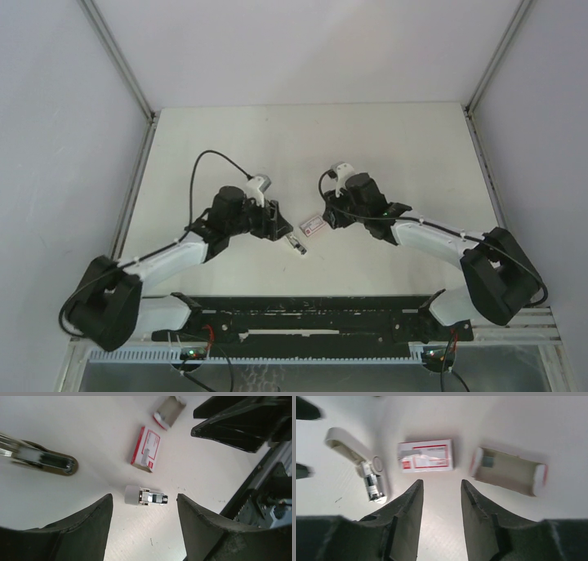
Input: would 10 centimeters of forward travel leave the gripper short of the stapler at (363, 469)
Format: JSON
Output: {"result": false}
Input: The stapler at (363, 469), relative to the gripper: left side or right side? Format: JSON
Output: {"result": "left"}
